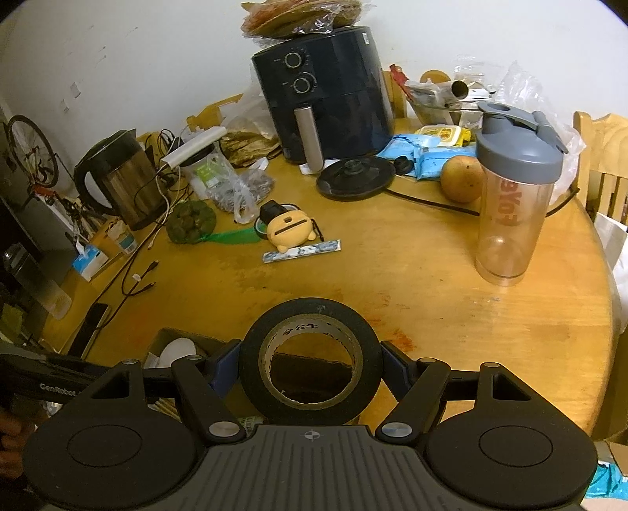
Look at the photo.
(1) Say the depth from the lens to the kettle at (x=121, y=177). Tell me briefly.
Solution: About 61.8 cm from the camera.
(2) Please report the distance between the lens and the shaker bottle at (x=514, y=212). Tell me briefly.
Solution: It's 23.1 cm away.
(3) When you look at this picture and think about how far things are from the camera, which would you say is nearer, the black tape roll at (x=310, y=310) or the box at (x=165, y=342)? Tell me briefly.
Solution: Pretty sure it's the black tape roll.
